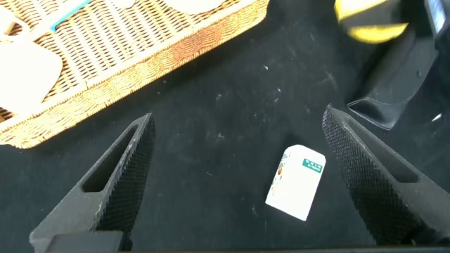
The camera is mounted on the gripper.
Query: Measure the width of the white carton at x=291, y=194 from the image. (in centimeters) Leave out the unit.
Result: 5.0
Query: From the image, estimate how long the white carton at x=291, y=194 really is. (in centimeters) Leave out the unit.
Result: 7.8
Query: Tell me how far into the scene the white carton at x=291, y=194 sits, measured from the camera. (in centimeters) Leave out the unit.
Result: 25.6
